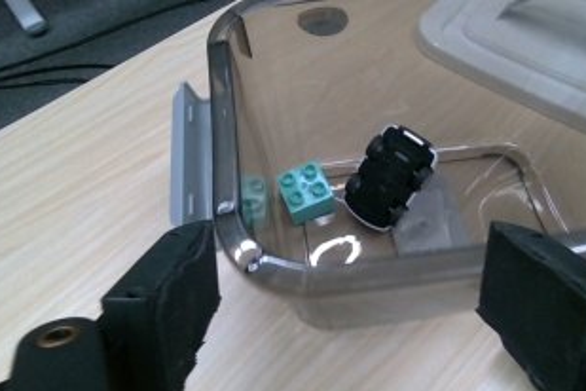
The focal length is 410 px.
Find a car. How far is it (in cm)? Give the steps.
Position in the image: (391, 175)
Opposite edges: (359, 221), (416, 135)
Span in the image = √((416 − 359)² + (221 − 135)²) = 103 px
Actual span ≈ 6.6 cm
Depth = focal length × actual span / span in the image = 410 × 6.6 / 103 = 26.3 cm
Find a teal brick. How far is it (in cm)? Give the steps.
Position in the image: (306, 190)
Opposite edges: (296, 167), (316, 216)
Span in the image = √((316 − 296)² + (216 − 167)²) = 53 px
Actual span ≈ 3.7 cm
Depth = focal length × actual span / span in the image = 410 × 3.7 / 53 = 28.6 cm
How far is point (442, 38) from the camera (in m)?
0.368
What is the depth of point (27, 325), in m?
0.262
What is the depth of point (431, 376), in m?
0.243
